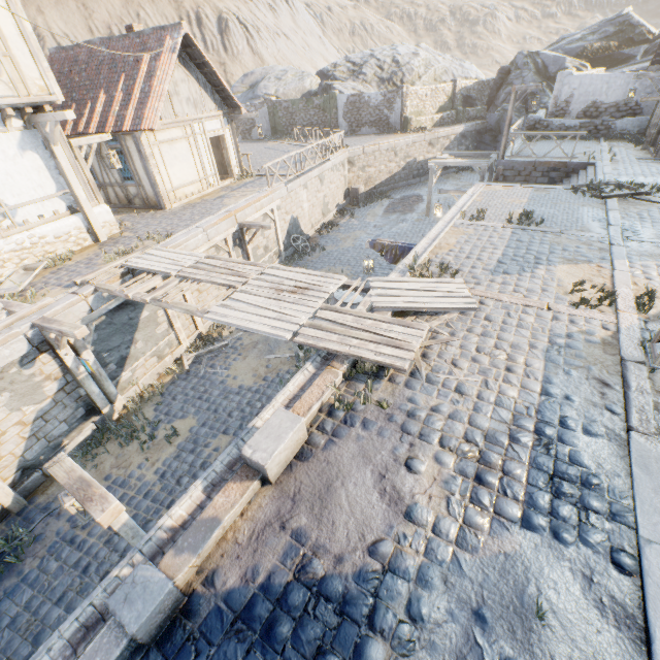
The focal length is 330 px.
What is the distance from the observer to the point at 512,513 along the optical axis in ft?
11.3

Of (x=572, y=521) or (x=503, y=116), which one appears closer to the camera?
(x=572, y=521)

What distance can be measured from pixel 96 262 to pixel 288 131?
27.4 meters

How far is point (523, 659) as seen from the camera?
2.59 metres

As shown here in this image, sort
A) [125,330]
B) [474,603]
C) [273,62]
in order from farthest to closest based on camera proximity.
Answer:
[273,62]
[125,330]
[474,603]

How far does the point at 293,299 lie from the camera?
265 inches

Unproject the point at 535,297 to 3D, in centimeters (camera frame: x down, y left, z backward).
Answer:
(-65, -410, -658)

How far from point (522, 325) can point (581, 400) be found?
1753mm

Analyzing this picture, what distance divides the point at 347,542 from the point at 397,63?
139 feet

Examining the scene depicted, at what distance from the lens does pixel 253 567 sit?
324 centimetres

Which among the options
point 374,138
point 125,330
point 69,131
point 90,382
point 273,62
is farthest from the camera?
point 273,62

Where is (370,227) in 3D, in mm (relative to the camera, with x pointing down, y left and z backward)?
(-6131, -2434, -19719)

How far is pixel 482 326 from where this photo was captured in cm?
598

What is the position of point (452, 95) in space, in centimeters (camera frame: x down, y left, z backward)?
(-2073, -1080, -2916)

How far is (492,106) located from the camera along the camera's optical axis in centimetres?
2997

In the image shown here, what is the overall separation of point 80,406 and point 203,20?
65.1m

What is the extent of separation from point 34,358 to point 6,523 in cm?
358

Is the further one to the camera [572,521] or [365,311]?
[365,311]

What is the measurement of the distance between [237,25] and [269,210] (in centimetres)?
5609

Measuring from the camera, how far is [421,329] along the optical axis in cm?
562

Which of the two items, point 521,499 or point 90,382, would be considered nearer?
point 521,499

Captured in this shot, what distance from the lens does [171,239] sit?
10672 millimetres

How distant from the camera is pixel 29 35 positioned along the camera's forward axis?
29.1 ft
